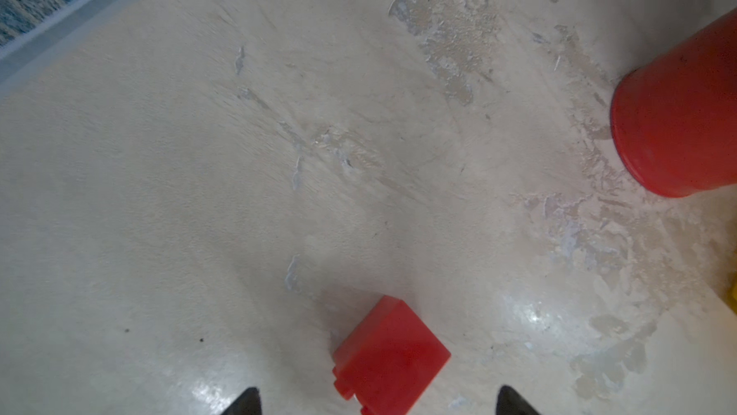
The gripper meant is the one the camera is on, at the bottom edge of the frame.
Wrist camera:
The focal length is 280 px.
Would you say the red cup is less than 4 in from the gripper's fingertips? no
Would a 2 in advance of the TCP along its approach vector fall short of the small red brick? no
